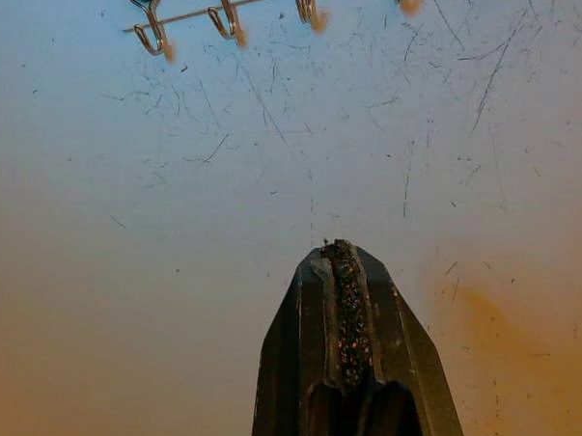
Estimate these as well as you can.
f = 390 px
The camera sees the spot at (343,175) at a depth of 176 millimetres.
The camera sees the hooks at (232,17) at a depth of 176 millimetres.
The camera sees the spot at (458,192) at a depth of 160 millimetres.
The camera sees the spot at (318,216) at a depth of 184 millimetres.
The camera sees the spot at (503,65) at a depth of 148 millimetres.
